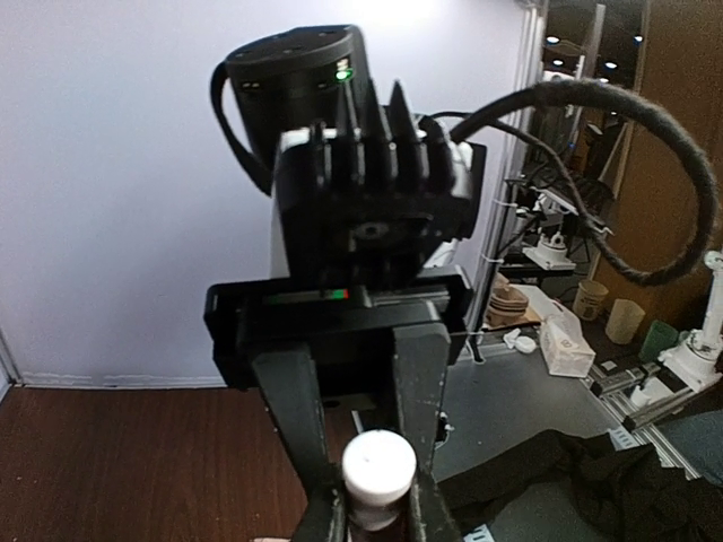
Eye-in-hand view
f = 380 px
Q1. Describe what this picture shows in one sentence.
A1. A black robotic gripper holds an object with a round white top in front of a pale wall panel, with a brown wood-look surface on the left and a cluttered work area with white robot arms on the right.

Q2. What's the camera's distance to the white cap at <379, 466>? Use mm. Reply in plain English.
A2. The estimated depth of the white cap at <379, 466> from the camera is 75 mm.

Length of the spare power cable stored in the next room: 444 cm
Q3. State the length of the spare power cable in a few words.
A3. 444 cm

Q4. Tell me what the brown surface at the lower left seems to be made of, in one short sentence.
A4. It seems to be made of wood or a wood-look laminate.

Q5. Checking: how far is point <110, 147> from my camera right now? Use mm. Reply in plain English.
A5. Seen from the camera, point <110, 147> lies at a depth of 462 mm.

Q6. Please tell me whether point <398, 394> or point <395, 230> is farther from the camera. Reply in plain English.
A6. Measured from the camera, the farther of point <398, 394> and point <395, 230> is point <398, 394>.

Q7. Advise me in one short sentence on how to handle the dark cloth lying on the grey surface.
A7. Pinch a raised fold of the cloth and lift it slowly so it doesn't drag other things along.

